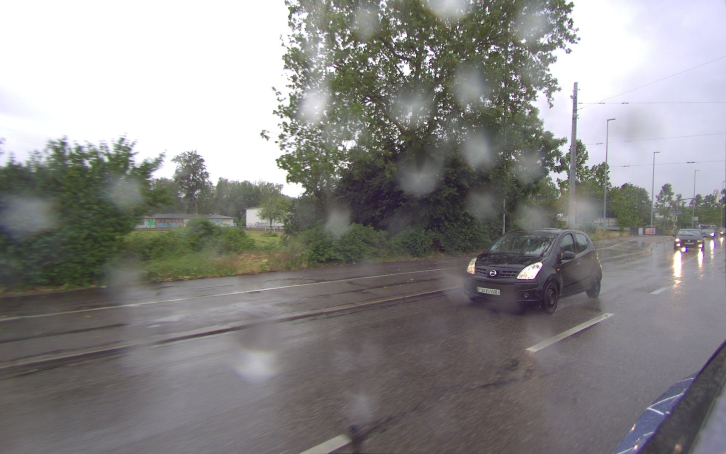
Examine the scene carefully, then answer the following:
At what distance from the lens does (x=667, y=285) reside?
9.47 metres

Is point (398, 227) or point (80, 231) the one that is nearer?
point (80, 231)

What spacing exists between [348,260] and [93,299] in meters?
7.13

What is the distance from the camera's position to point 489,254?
6908 millimetres

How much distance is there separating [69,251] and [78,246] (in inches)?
13.1

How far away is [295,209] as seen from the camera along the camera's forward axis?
1851 centimetres

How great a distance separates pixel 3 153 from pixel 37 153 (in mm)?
1384

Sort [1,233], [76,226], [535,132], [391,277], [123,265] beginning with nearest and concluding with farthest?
[1,233] < [76,226] < [123,265] < [391,277] < [535,132]

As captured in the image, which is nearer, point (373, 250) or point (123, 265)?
point (123, 265)

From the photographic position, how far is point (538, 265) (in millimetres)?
6565

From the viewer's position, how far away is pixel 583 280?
7207 millimetres

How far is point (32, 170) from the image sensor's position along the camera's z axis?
7639 mm

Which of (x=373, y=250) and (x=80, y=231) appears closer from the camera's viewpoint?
(x=80, y=231)

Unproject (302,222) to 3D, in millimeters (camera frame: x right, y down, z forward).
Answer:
(-3014, -1, 20465)

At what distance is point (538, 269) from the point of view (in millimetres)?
6550

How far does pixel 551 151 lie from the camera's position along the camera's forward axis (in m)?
21.8

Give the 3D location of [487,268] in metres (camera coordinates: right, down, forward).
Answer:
(2.38, 0.81, 6.91)

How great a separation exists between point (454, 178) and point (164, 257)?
11108 millimetres

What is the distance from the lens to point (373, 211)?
17.5m

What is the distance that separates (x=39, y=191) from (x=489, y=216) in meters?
16.3

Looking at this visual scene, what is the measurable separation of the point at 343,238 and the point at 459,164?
27.2 ft

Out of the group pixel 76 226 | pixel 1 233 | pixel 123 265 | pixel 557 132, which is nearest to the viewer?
pixel 1 233

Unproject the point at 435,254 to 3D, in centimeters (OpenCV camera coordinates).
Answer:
(320, 125, 1546)
